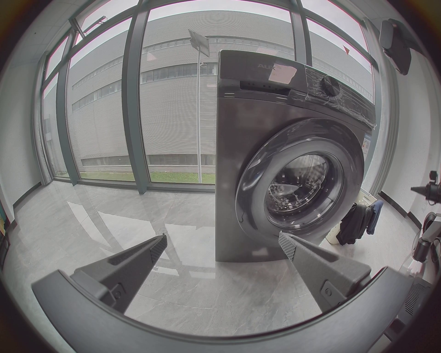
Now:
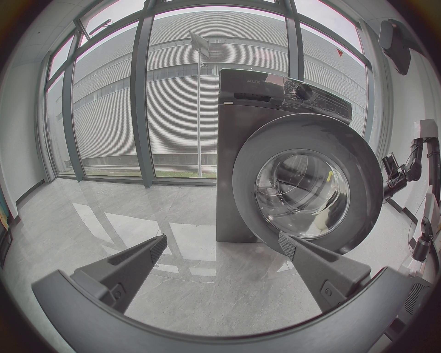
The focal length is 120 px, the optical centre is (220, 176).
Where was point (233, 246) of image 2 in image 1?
[234, 266]
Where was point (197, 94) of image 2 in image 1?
[196, 94]
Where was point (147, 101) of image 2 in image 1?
[140, 99]
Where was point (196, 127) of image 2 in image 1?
[195, 127]
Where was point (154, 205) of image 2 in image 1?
[148, 215]
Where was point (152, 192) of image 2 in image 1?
[146, 198]
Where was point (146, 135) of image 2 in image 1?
[140, 138]
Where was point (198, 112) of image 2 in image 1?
[197, 112]
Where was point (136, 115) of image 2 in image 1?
[128, 116]
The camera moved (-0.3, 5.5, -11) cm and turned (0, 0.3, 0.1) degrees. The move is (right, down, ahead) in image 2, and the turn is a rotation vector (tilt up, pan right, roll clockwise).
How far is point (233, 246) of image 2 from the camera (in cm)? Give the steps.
Same point in image 1: (234, 266)
Lens distortion: too large to triangulate
Depth ≈ 64.2 cm
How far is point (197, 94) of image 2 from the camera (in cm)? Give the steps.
Same point in image 1: (196, 94)
Lens distortion: too large to triangulate
Depth ≈ 94.2 cm
